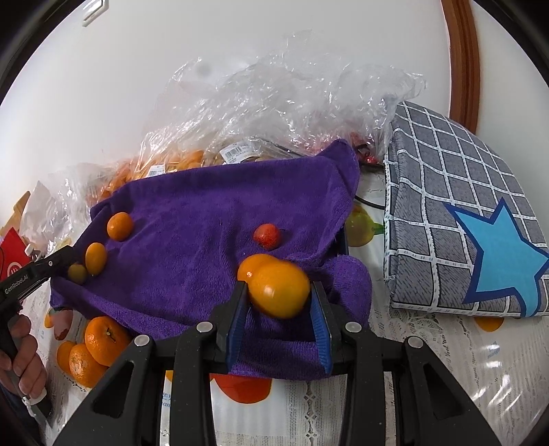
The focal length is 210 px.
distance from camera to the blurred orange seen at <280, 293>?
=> About 100 mm.
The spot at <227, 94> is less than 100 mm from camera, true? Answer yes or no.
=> No.
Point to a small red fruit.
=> <267, 236>
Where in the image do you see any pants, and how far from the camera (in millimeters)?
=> Pants not visible.
